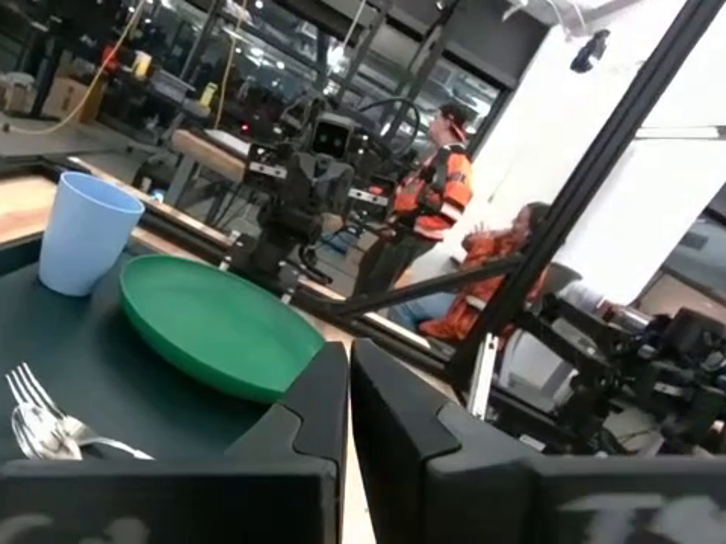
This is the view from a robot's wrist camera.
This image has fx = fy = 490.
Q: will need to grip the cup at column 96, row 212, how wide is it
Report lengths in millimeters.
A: It measures about 68 millimeters.
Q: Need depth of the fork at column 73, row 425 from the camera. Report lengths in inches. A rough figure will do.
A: The fork at column 73, row 425 sits about 12 inches away.
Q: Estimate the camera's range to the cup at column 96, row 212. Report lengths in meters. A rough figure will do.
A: I'd say 0.42 meters.
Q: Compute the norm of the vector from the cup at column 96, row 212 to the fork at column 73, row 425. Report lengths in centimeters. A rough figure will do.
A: It's about 19 centimeters.
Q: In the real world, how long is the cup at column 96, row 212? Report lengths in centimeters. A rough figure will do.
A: close to 11 centimeters
